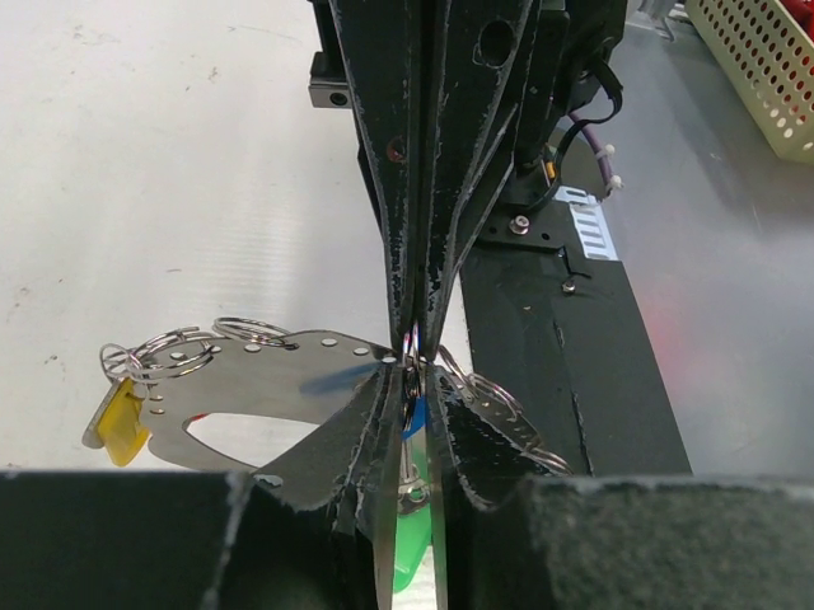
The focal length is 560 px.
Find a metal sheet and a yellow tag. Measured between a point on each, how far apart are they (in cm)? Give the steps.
Metal sheet: pixel (798, 317), depth ≈ 42.1 cm
Yellow tag: pixel (120, 431), depth ≈ 15.6 cm
Gap across the image ≈ 37.8 cm
Depth gap = 42.1 - 15.6 = 26.5 cm
Total distance = √(gap across the image² + depth gap²) = √(37.8² + 26.5²) = 46.2 cm
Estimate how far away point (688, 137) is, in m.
0.516
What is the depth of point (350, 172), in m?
0.374
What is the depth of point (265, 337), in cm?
14.3
